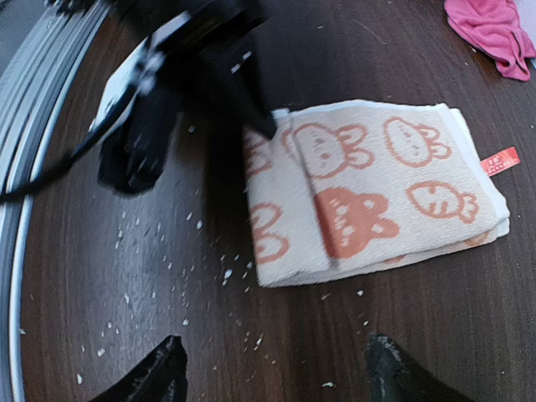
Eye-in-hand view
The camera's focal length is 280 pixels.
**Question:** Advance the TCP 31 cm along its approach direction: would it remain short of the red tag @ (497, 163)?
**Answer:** Nope.

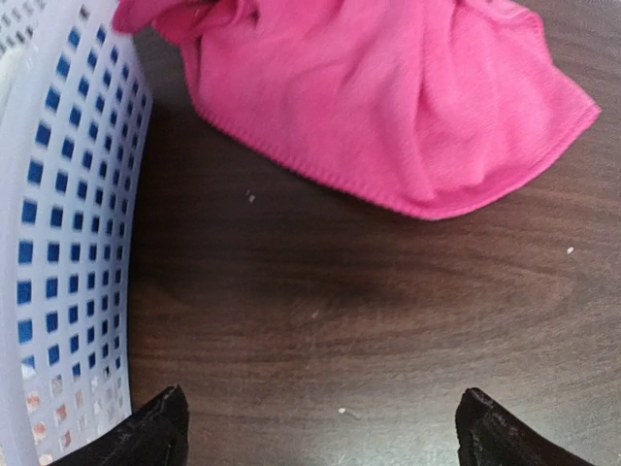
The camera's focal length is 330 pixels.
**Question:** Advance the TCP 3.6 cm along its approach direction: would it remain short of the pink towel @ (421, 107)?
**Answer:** Yep.

